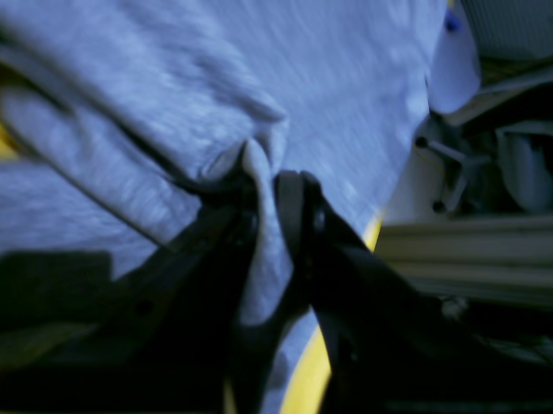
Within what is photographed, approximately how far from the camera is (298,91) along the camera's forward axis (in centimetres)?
21.7

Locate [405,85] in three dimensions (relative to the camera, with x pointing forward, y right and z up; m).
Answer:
(0.302, 0.123, 0.117)

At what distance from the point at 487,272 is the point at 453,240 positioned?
4.1 centimetres

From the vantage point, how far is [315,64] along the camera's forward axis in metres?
0.228

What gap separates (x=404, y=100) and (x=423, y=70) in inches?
2.16

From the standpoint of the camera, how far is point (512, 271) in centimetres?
24.6

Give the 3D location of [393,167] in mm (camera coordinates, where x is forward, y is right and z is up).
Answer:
(286, 106, 36)

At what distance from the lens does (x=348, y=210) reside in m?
0.239

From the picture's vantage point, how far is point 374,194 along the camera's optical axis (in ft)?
0.863

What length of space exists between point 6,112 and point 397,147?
0.279m

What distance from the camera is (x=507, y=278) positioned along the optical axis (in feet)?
0.817

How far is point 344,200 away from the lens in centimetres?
23.8

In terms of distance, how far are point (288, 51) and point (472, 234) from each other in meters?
0.224

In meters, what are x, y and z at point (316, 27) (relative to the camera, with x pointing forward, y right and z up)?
(0.231, 0.029, 0.132)

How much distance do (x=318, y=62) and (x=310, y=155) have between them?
0.070 meters

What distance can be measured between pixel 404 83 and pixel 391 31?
0.157ft

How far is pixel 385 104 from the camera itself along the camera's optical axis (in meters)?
0.282

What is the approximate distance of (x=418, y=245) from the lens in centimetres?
31.7
